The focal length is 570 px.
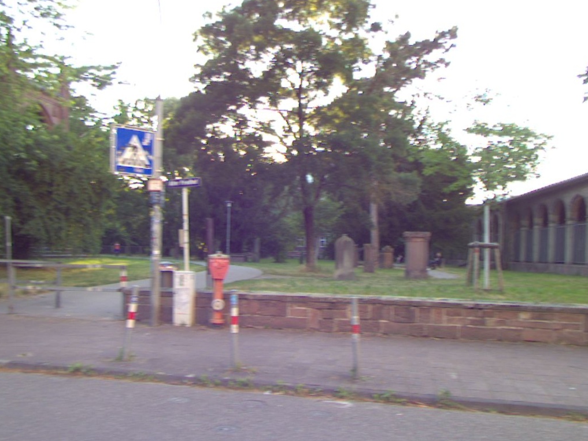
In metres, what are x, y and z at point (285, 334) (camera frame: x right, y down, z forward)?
(-0.14, 1.73, 8.90)

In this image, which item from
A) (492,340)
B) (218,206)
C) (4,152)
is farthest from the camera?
(218,206)

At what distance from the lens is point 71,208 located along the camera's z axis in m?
23.3

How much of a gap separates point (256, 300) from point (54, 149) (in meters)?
15.3

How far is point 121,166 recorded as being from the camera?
9562 millimetres

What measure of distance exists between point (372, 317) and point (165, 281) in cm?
436

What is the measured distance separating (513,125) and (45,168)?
16938 millimetres

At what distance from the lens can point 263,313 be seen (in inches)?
390

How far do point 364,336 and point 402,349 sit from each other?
934 mm

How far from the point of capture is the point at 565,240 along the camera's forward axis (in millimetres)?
37181

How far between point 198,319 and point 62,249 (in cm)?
1997

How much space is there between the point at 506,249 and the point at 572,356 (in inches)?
1734

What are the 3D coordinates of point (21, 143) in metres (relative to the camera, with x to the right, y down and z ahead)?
(-10.73, -2.93, 21.89)

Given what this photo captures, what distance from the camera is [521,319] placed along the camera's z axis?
9175 millimetres

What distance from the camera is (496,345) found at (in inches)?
335

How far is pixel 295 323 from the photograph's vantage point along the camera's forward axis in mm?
9769

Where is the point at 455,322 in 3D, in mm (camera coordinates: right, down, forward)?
(2610, 1603, 9353)

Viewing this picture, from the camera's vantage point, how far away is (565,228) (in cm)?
3729

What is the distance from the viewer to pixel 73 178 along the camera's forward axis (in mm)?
22855

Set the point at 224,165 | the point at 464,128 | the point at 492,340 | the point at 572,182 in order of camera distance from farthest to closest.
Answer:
the point at 572,182 → the point at 224,165 → the point at 464,128 → the point at 492,340

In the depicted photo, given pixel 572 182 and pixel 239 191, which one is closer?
pixel 572 182

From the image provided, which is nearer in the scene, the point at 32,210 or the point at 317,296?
the point at 317,296
